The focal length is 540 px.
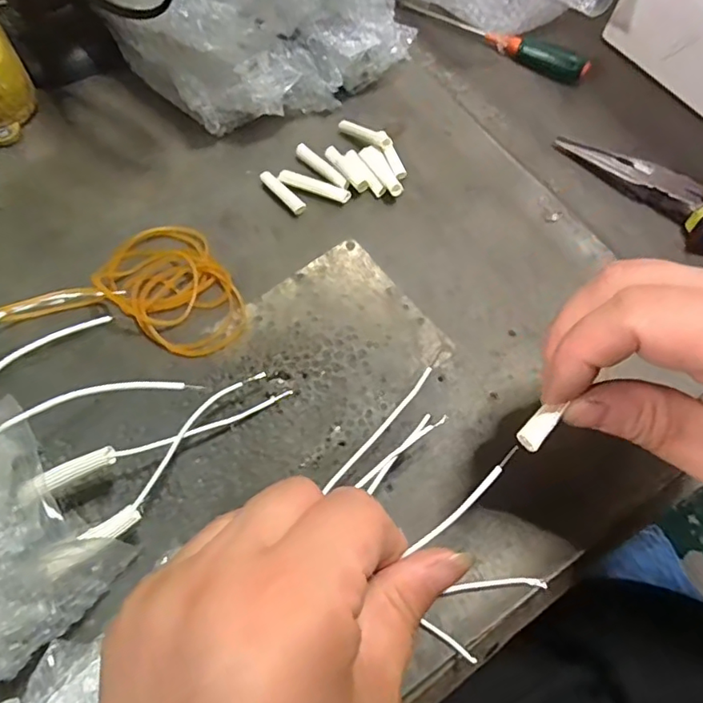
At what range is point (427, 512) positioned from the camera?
0.805 feet

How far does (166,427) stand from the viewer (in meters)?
0.251

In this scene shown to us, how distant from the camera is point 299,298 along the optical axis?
283mm

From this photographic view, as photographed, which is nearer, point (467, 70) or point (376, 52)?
point (376, 52)

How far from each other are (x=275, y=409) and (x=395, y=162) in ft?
0.563

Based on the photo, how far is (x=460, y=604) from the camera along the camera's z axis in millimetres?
226

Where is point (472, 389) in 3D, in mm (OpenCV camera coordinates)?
(60, 19, 270)

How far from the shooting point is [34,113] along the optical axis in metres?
0.327

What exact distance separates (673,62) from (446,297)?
0.249 m

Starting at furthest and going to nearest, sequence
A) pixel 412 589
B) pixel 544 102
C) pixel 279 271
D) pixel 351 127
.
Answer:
pixel 544 102
pixel 351 127
pixel 279 271
pixel 412 589

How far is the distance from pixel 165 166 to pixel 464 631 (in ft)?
0.963

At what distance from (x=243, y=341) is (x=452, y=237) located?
0.136 metres

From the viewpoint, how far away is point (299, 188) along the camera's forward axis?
1.035 ft

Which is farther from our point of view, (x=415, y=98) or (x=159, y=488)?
(x=415, y=98)

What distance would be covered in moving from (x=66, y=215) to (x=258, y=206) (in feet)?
0.347

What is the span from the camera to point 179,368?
264 mm

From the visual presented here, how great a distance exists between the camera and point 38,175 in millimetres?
313

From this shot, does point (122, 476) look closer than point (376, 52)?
Yes

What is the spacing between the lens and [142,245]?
0.298 m

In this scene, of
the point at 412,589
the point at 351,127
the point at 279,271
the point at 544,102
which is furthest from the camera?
the point at 544,102

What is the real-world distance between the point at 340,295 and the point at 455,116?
164mm

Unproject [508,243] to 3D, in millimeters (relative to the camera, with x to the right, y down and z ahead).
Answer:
(91, -62, 311)

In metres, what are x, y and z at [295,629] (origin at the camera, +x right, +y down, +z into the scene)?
(-0.013, 0.066, 0.128)
